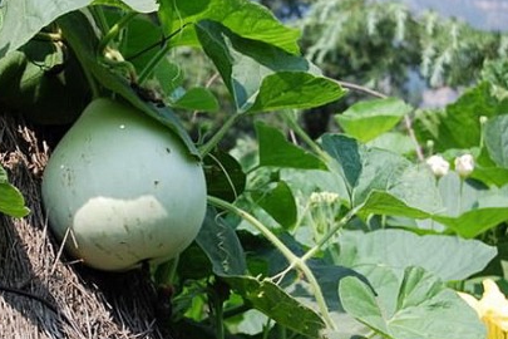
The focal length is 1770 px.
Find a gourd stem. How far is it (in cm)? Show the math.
Position in the image: (284, 251)
Opposite edges: (212, 196), (335, 328)
Size in the image = sqrt((335 - 212)^2 + (328 - 196)^2) = 180 px
Physical size: about 20.2 cm
Distance from the camera = focal length * physical size / size in the image = 1770 * 20.2 / 180 = 198.6 cm
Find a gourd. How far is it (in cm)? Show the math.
Position in the image: (123, 188)
Opposite edges: (77, 121), (171, 258)
Size in the image = sqrt((171 - 77)^2 + (258 - 121)^2) = 166 px
Physical size: about 17.1 cm
Distance from the camera = focal length * physical size / size in the image = 1770 * 17.1 / 166 = 182.3 cm
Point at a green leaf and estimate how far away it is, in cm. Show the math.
Position in the image: (413, 252)
Opposite edges: (339, 249), (492, 258)
Size in the image = sqrt((492 - 339)^2 + (258 - 249)^2) = 153 px
Physical size: about 21.1 cm
Distance from the camera = focal length * physical size / size in the image = 1770 * 21.1 / 153 = 244.1 cm
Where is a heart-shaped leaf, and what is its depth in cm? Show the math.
Position in the image: (413, 310)
Opposite edges: (339, 284), (484, 334)
Size in the image = sqrt((484 - 339)^2 + (334 - 284)^2) = 153 px
Physical size: about 16.9 cm
Distance from the camera = focal length * physical size / size in the image = 1770 * 16.9 / 153 = 195.5 cm
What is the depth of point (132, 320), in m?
1.901
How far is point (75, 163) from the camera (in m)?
1.828
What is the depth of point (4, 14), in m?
1.759
